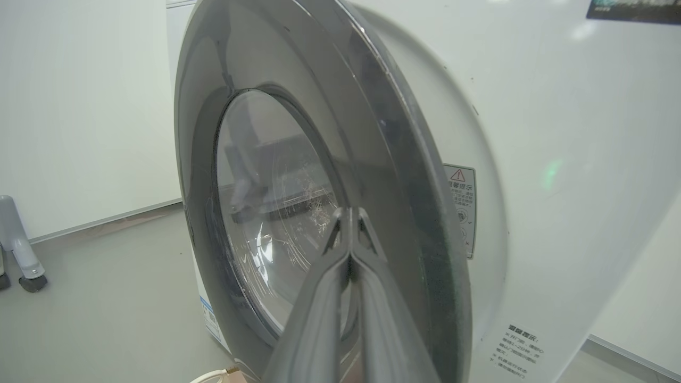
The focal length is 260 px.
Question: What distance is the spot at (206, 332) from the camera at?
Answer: 26.6 inches

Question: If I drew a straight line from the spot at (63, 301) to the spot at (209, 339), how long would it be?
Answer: 19.1 inches

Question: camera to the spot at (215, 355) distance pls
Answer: 24.5 inches

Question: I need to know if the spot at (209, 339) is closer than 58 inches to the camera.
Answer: Yes

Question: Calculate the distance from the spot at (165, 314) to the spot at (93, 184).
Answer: 26.5 inches

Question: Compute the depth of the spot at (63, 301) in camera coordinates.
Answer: 28.3 inches

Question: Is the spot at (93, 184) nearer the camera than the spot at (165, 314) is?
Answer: No

